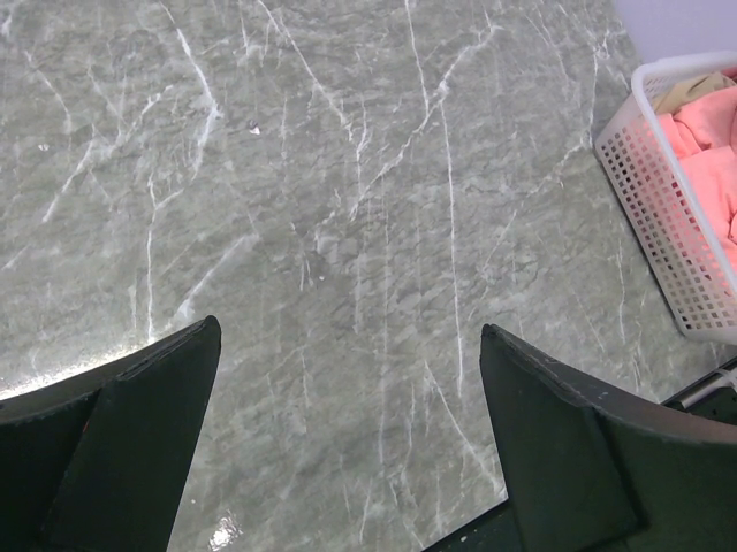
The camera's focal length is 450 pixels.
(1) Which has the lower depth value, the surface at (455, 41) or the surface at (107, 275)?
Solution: Of the surface at (455, 41) and the surface at (107, 275), the one in front from the camera's view is the surface at (107, 275).
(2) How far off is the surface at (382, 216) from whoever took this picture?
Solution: The camera's distance to the surface at (382, 216) comes out to 45.7 cm.
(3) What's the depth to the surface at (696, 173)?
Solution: The camera sees the surface at (696, 173) at a depth of 49.4 cm.
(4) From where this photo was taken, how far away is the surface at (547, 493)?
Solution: The surface at (547, 493) has a depth from the camera of 9.4 cm.
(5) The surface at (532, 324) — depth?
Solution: Measured from the camera, the surface at (532, 324) is 48.2 cm away.
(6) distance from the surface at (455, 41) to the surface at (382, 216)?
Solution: A string stretched from the surface at (455, 41) to the surface at (382, 216) would measure 26.8 cm.
